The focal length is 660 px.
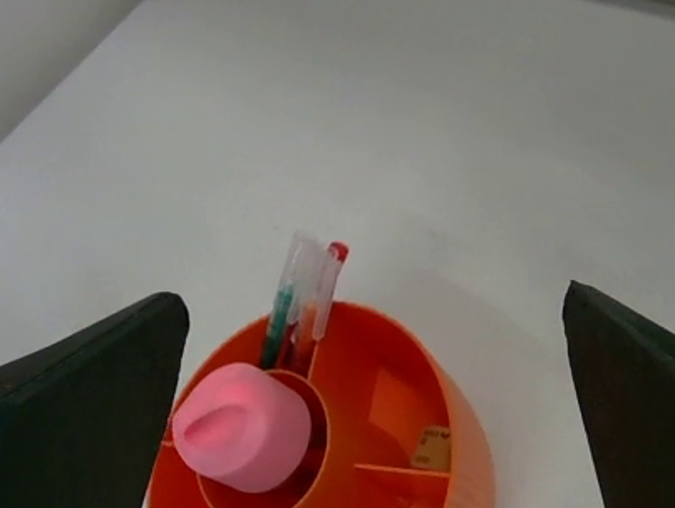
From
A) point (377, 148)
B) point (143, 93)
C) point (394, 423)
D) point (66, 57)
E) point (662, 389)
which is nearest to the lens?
point (662, 389)

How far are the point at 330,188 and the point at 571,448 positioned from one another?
0.812 feet

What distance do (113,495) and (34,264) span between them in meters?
0.527

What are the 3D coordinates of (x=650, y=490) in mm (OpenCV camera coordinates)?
(47, 36, 98)

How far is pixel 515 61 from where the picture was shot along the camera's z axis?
0.470 meters

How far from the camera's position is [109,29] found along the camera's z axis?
78.7 cm

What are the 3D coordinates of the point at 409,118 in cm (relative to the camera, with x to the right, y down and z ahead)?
(5.4, -10.1, 48.7)

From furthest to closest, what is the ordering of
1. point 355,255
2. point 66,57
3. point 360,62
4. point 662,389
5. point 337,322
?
point 66,57 → point 360,62 → point 355,255 → point 337,322 → point 662,389

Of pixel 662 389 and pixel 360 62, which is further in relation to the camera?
pixel 360 62

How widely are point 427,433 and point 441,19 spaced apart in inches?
13.73

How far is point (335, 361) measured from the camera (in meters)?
0.322

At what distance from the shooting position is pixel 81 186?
2.044ft

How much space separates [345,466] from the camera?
26.5cm

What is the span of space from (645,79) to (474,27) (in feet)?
0.481

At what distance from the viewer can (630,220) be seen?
0.371 m

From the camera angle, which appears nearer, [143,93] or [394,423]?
[394,423]

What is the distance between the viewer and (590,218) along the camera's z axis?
38.3 centimetres

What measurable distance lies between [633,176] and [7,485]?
375mm

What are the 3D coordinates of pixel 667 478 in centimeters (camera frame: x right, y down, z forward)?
(4.7, 3.2, 9.1)

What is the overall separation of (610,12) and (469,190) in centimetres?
17.3

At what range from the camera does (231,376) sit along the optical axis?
24.6 cm

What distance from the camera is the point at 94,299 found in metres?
0.539

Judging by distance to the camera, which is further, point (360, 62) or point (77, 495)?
point (360, 62)
